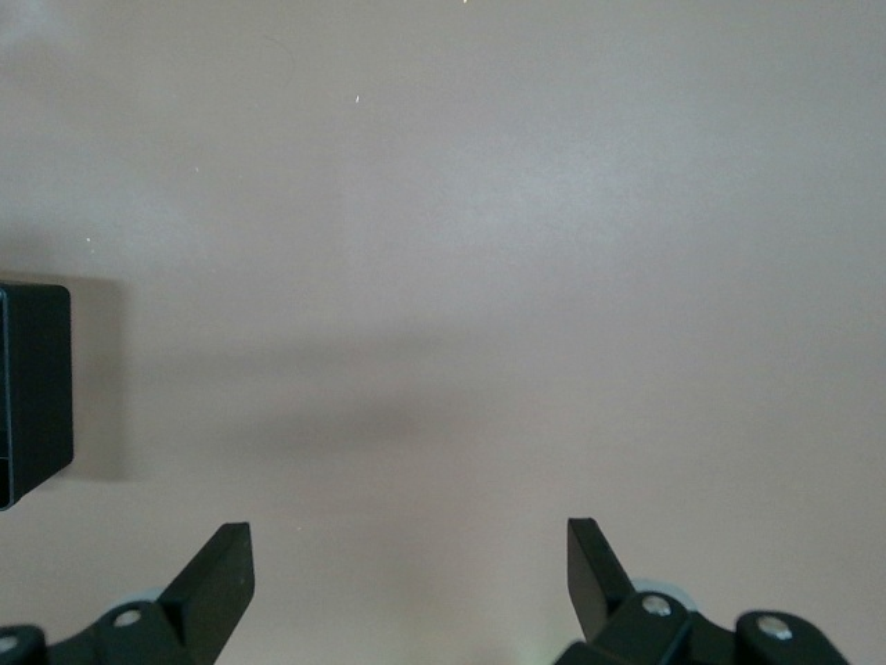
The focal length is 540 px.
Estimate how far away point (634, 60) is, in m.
0.578
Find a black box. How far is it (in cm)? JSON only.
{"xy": [35, 311], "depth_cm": 56.6}
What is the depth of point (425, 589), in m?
0.673
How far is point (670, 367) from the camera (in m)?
0.623
